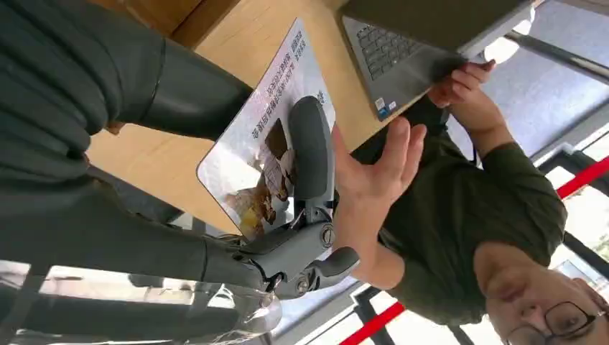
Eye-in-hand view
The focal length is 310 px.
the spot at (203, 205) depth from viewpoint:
23.5 inches.
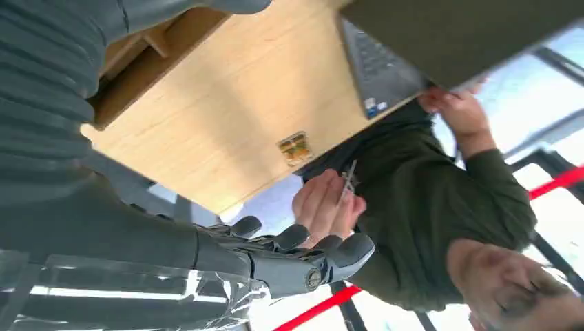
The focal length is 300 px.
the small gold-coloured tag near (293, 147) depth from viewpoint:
24.1 inches.
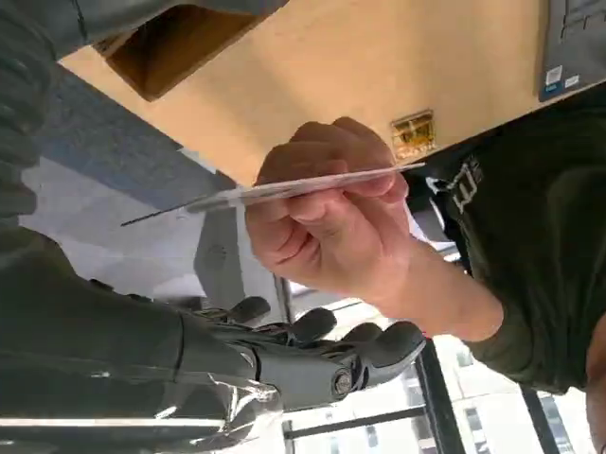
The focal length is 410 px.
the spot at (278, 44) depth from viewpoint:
15.2 inches.
